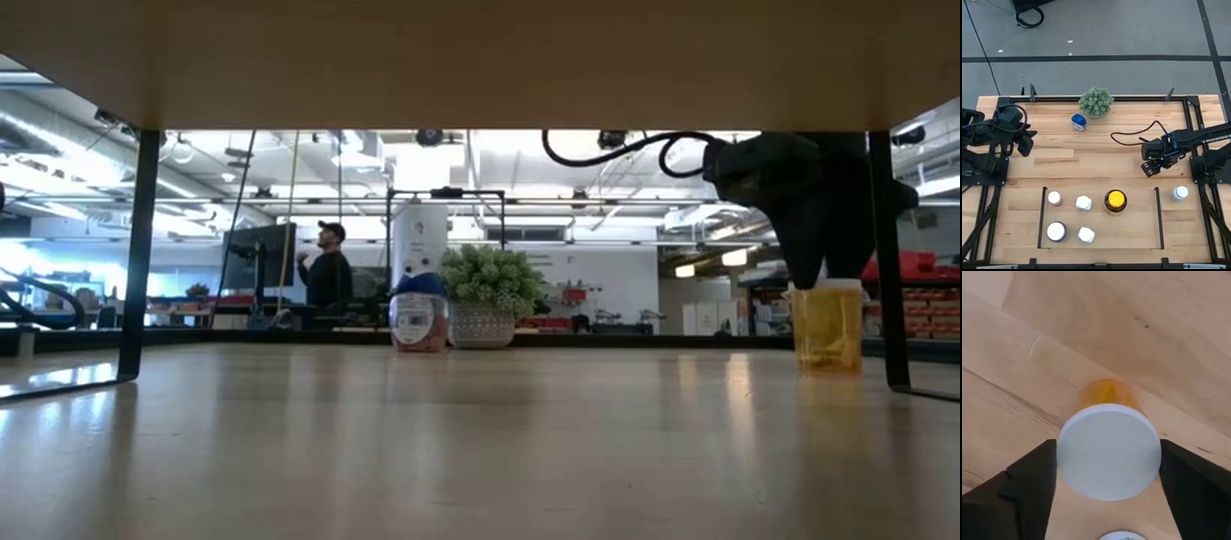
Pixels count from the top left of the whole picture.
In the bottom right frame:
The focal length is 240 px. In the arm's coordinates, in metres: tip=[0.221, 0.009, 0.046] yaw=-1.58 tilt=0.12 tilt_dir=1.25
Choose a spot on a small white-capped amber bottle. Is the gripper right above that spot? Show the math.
Small white-capped amber bottle: at (1109, 449)
Where the gripper would land: (1110, 448)
Gap right in the picture ≈ 0.000 m
Gap up in the picture ≈ 0.005 m
Picture right, in the arm's axes = (cos(yaw), sin(yaw)) = (cos(-1.58), sin(-1.58)) = (-0.009, -1.000)
Picture up, in the arm's axes = (-sin(yaw), cos(yaw)) = (1.000, -0.009)
Move = gap right * picture right + gap up * picture up = 0.000 * (-0.009, -1.000) + 0.005 * (1.000, -0.009) = (0.005, 0.000) m
Goal = tip + move = (0.221, 0.009) + (0.005, 0.000) = (0.226, 0.009) m
Length of the move = sqrt(0.005^2 + 0.000^2) = 0.005 m
Lined up (within 0.02 m)? 0.005 < 0.02, so yes
